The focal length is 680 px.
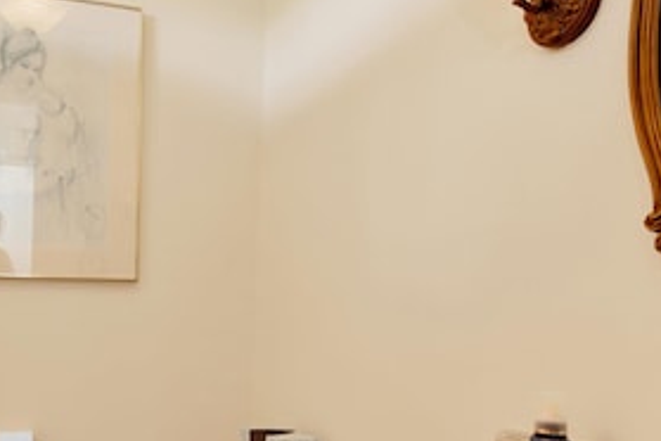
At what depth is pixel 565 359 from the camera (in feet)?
3.86

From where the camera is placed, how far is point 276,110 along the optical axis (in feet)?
7.84

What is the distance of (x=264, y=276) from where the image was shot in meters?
2.34

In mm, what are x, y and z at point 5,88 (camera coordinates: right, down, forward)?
(-1034, -415, 2075)

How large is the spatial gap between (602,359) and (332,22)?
1299mm

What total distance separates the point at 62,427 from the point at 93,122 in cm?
101

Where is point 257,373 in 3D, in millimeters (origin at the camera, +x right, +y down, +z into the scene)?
(-266, 541, 2321)

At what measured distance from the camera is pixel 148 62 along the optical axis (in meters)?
2.32

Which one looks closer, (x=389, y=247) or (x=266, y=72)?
(x=389, y=247)

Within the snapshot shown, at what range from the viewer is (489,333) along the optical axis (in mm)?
1332

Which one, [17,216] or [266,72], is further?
[266,72]

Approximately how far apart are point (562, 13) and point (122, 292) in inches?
60.0

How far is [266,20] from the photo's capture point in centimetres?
253

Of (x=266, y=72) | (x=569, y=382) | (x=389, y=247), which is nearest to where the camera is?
(x=569, y=382)

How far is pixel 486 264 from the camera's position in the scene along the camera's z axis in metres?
1.36

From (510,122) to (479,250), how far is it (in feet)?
0.79

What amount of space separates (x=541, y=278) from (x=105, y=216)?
1.44 metres

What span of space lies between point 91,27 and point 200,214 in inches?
27.9

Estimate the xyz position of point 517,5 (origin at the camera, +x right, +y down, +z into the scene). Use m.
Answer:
(0.31, -0.36, 1.32)

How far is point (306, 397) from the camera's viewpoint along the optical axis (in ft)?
6.49

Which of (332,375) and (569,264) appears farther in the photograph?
(332,375)

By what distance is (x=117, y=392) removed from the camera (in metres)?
2.12

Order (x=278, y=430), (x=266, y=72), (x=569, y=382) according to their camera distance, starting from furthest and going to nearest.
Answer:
(x=266, y=72) > (x=278, y=430) > (x=569, y=382)
